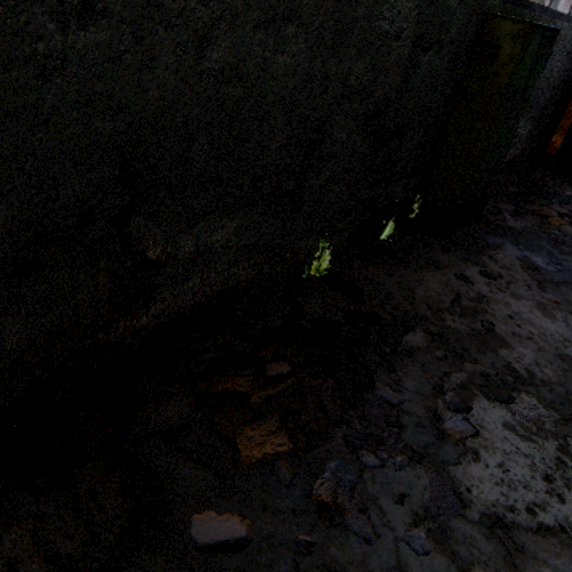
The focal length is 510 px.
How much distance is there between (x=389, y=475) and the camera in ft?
10.3

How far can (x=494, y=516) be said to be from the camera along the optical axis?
307 cm

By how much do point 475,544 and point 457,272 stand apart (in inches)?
130

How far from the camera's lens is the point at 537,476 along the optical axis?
3.41 metres

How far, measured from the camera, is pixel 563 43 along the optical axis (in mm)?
8481

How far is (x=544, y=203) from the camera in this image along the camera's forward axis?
27.3 feet

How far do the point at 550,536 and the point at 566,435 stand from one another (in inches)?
38.6

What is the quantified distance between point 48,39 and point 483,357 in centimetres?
391

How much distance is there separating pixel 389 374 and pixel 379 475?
0.96 meters

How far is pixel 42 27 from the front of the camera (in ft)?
6.20

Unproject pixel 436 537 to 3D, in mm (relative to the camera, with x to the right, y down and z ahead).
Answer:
(803, 1340, 2851)

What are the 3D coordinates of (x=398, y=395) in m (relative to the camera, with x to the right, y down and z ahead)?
(0.80, 0.77, 3.74)

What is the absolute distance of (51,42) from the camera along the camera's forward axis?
1.94m

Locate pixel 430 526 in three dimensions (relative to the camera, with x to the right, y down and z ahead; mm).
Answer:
(788, 1313, 2920)

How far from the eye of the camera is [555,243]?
23.2 ft

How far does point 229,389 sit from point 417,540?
135 centimetres

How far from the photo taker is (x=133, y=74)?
7.57 ft
